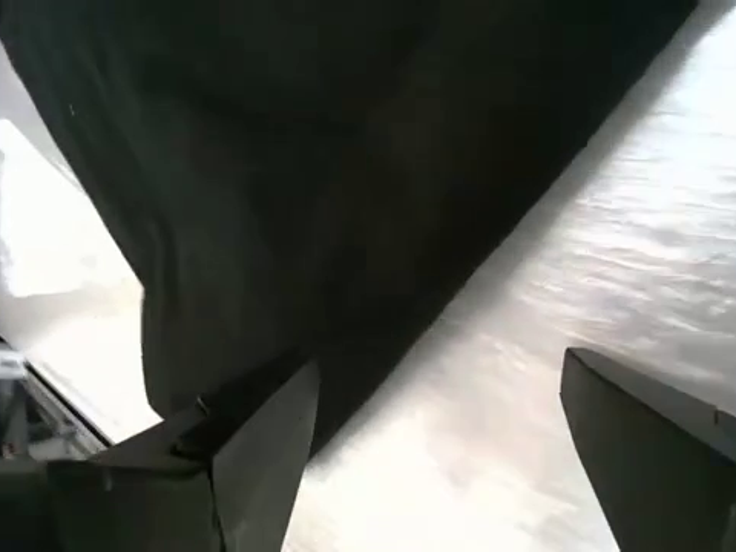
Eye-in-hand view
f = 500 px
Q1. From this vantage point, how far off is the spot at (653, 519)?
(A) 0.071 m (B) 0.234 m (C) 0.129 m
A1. (A) 0.071 m

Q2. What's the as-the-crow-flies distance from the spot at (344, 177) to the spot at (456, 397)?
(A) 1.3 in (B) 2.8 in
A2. (B) 2.8 in

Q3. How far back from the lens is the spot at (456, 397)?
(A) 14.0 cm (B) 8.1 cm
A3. (A) 14.0 cm

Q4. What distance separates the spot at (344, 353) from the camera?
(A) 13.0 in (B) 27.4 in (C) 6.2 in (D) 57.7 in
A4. (C) 6.2 in

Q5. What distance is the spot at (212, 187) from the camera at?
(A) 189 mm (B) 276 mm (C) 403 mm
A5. (A) 189 mm

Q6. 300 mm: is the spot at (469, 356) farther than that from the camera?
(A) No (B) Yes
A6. (A) No

